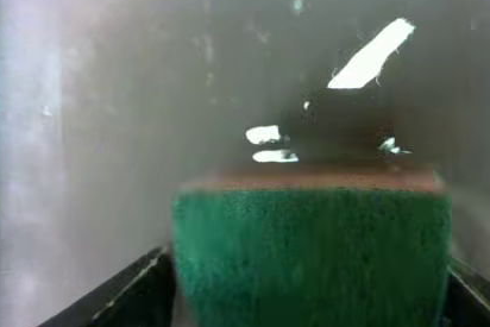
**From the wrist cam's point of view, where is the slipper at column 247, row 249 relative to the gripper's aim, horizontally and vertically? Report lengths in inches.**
The camera can't see the slipper from here.

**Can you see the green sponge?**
Yes.

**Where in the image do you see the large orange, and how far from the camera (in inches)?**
I can't spot any large orange.

